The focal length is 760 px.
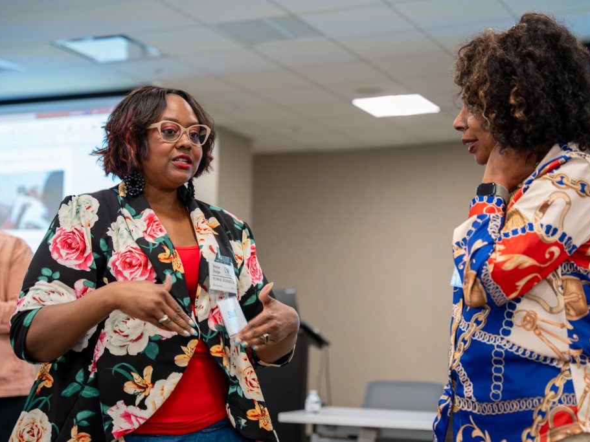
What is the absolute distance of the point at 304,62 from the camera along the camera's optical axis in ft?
19.1

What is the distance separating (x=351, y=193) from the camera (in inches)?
356

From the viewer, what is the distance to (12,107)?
6871 mm

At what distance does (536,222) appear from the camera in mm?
1310

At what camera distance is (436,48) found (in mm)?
5493

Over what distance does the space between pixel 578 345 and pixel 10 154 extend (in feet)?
19.5

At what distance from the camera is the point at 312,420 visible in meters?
3.91

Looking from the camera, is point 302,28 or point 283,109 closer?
point 302,28

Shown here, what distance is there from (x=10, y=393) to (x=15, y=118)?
427cm

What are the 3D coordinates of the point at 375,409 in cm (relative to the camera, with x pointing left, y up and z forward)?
(-48, -113, 453)

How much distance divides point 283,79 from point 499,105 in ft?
16.3

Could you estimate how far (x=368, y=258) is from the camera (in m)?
8.88

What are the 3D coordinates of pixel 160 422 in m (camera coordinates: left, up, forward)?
(0.27, -0.40, 1.51)

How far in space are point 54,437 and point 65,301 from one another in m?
0.26

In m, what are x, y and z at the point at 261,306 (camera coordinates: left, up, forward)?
(0.08, -0.20, 1.76)

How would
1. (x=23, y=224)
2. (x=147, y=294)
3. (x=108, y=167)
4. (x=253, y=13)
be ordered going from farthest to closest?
(x=23, y=224) > (x=253, y=13) > (x=108, y=167) > (x=147, y=294)

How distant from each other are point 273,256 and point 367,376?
6.16 ft

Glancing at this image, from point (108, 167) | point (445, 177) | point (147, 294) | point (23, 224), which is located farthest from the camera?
point (445, 177)

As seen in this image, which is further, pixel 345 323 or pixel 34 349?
pixel 345 323

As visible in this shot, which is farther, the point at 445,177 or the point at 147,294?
the point at 445,177

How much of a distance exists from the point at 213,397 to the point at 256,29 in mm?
3970

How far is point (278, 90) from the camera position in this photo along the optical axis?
6.60 metres

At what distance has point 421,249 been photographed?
8589mm
